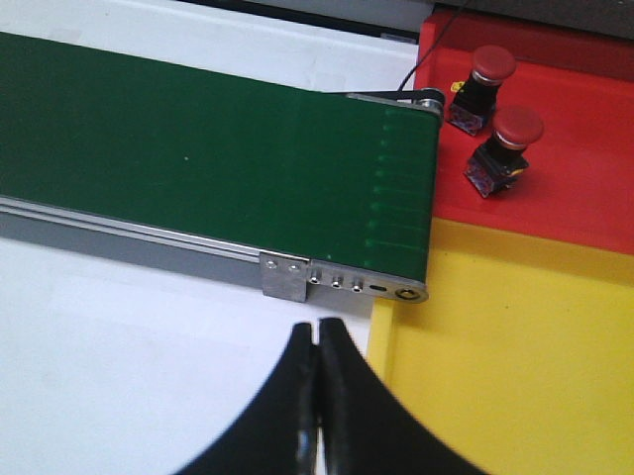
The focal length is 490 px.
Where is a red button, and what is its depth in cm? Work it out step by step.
Position in the image: (493, 63)
Edges: (473, 63), (515, 63)
Size in the image = 515 - 473 = 42 px
Physical size ~ 3.5 cm
Distance = focal length * physical size / size in the image = 490 * 3.5 / 42 = 40.8 cm
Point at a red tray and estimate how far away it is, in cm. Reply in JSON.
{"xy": [573, 197], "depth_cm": 43.9}
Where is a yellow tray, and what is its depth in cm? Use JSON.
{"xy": [511, 365], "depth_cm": 35.8}
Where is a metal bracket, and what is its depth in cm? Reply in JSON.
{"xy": [282, 271], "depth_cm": 33.4}
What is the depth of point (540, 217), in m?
0.426
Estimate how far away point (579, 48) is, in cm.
49.8
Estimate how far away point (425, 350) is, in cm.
36.1
